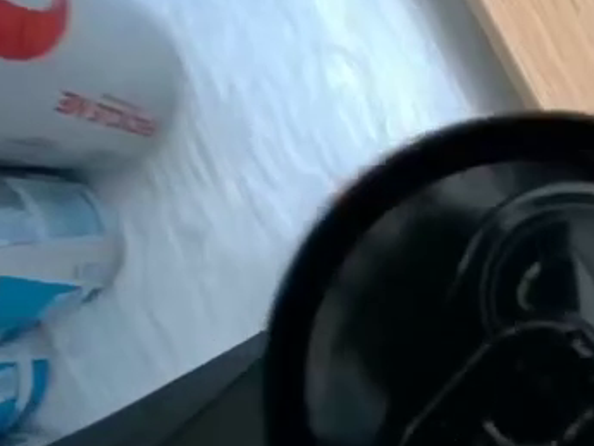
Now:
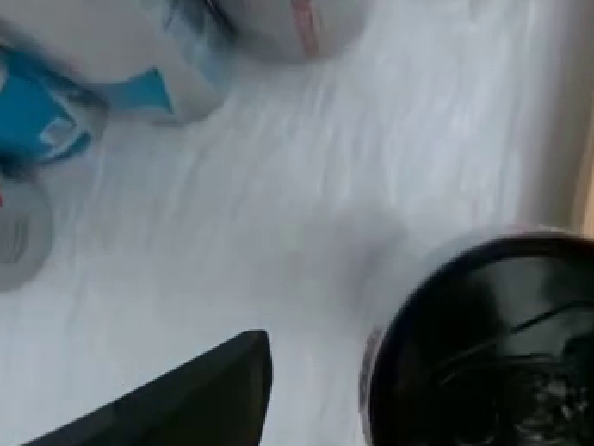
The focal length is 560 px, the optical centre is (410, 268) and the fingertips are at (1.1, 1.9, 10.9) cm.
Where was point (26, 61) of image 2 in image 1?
out of view
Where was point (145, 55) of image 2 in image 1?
out of view
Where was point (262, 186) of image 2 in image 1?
[216, 275]
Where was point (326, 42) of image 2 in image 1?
[156, 109]
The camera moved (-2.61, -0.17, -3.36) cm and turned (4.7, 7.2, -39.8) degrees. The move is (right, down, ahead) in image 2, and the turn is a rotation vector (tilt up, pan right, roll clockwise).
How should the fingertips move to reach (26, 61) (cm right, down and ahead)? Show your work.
In image 1: out of view, so can't triangulate
Estimated depth: about 16.3 cm
Right of the camera = (x - centre x) * depth / focal length = (26 - 410) * 16.3 / 560 = -11.2 cm
Down from the camera = (y - centre y) * depth / focal length = (61 - 268) * 16.3 / 560 = -6.0 cm
Offset = (right, down, depth) - fingertips = (-11.2, -6.0, 16.3) - (1.1, 1.9, 10.9) = (-12.3, -7.9, 5.4) cm
Between the fingers? no
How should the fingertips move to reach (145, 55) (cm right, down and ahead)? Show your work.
In image 1: out of view, so can't triangulate
Estimated depth: about 15.7 cm
Right of the camera = (x - centre x) * depth / focal length = (145 - 410) * 15.7 / 560 = -7.4 cm
Down from the camera = (y - centre y) * depth / focal length = (55 - 268) * 15.7 / 560 = -6.0 cm
Offset = (right, down, depth) - fingertips = (-7.4, -6.0, 15.7) - (1.1, 1.9, 10.9) = (-8.5, -7.9, 4.8) cm
Between the fingers? no
